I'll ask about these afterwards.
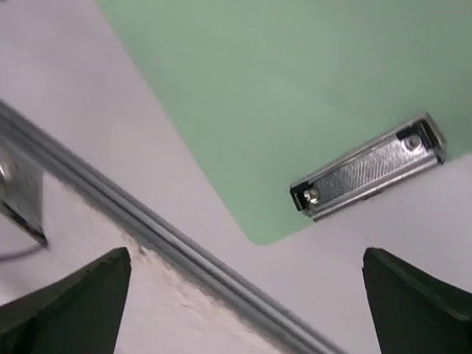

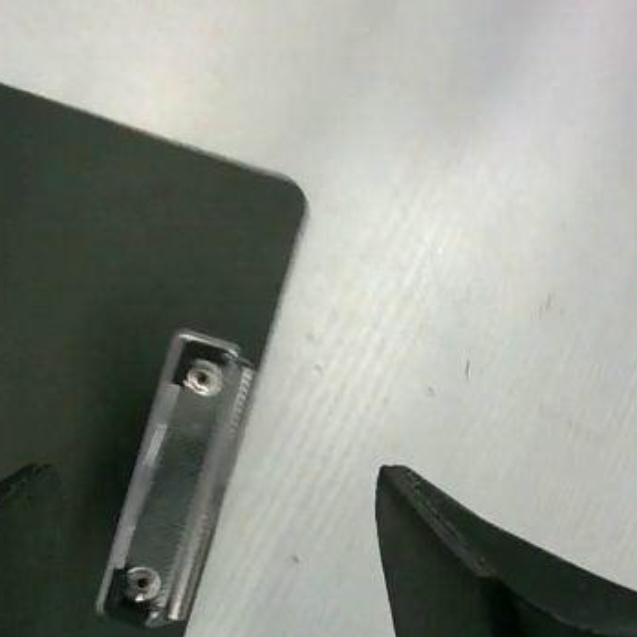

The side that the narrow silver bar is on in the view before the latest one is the right.
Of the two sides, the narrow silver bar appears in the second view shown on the left.
